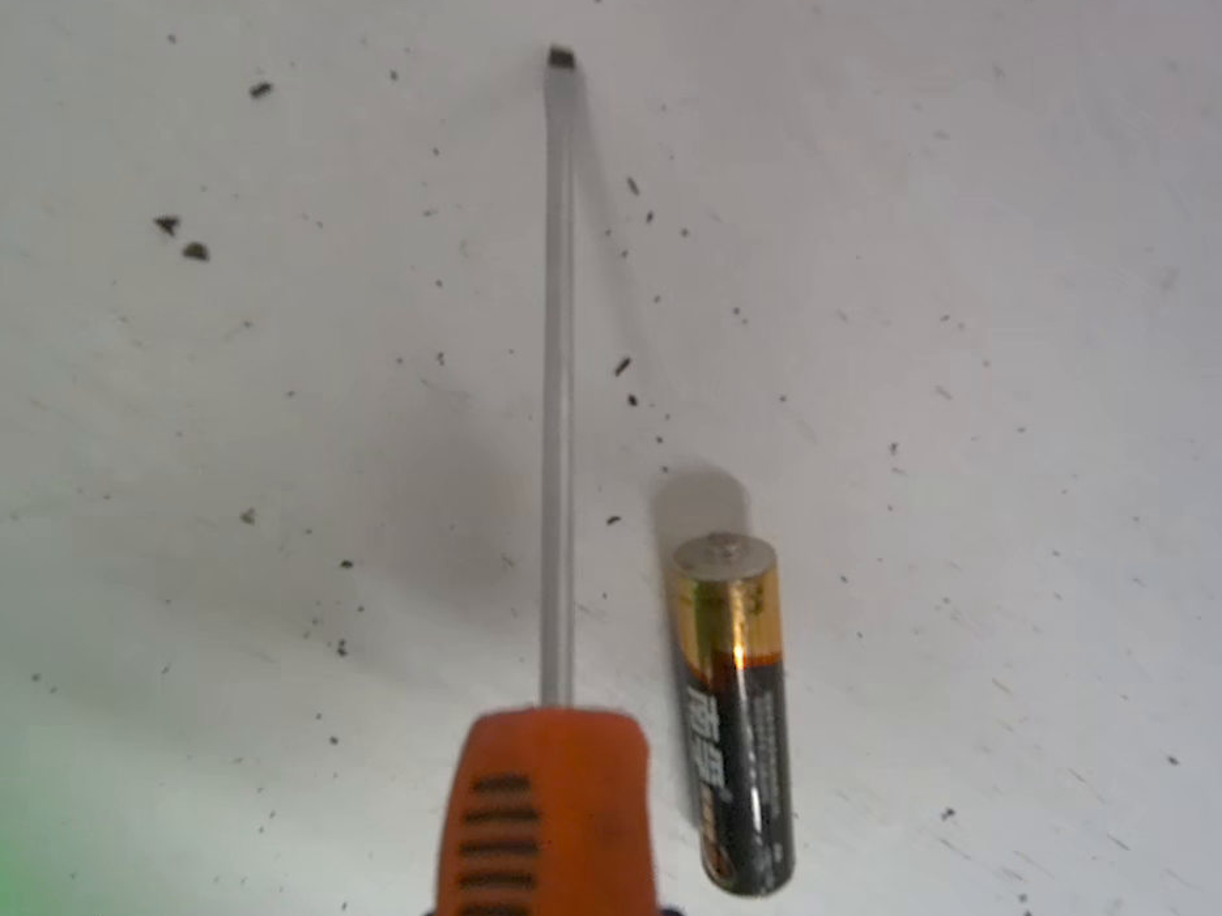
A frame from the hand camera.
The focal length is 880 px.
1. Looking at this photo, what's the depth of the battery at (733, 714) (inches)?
Roughly 4.9 inches.
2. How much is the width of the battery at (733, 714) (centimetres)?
About 1.5 centimetres, judging by the image.
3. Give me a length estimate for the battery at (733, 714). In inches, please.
Around 2.0 inches, longest side.
